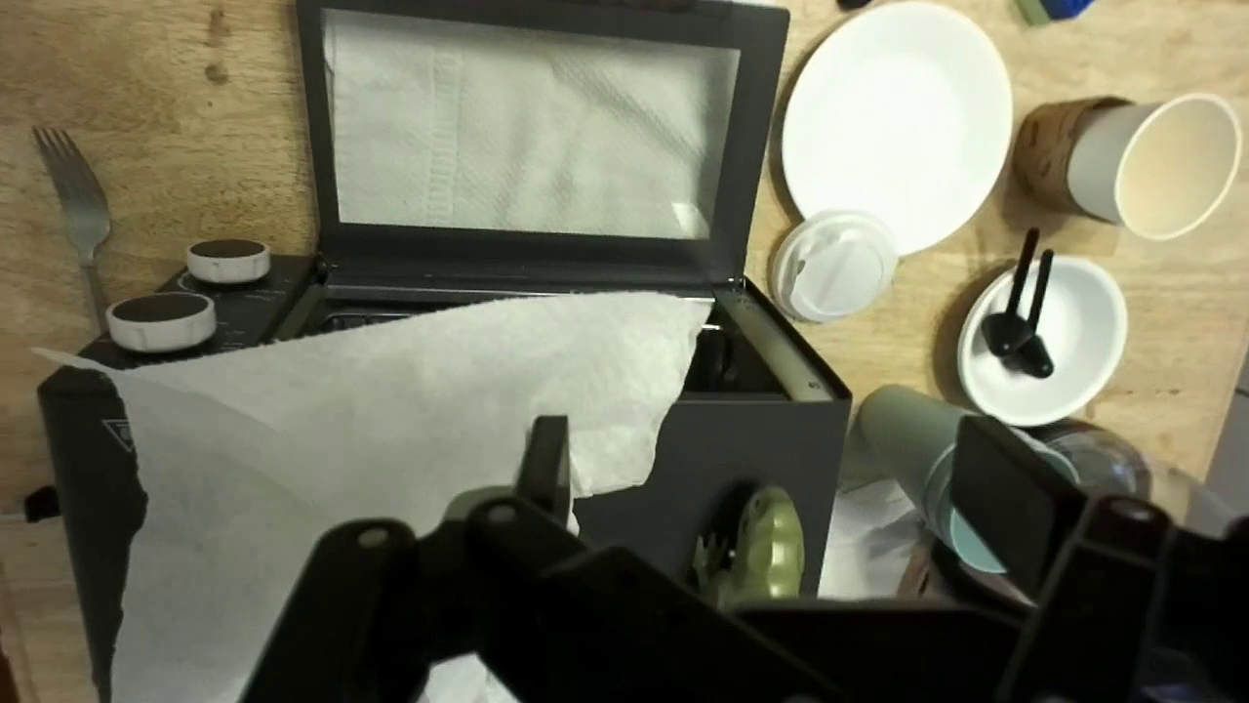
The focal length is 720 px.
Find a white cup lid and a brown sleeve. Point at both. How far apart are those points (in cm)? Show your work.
White cup lid: at (838, 268), depth ≈ 51.4 cm
Brown sleeve: at (1053, 155), depth ≈ 49.8 cm
Difference in the image plane ≈ 16.4 cm
Depth difference = 51.4 - 49.8 = 1.6 cm
Distance = √(difference in the image plane² + depth difference²) = √(16.4² + 1.6²) = 16.5 cm
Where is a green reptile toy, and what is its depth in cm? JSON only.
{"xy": [770, 541], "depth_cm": 32.2}
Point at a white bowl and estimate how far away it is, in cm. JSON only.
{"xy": [1110, 331], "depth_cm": 58.1}
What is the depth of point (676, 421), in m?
0.33
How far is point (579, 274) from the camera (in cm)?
49.7
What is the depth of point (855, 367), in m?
0.58
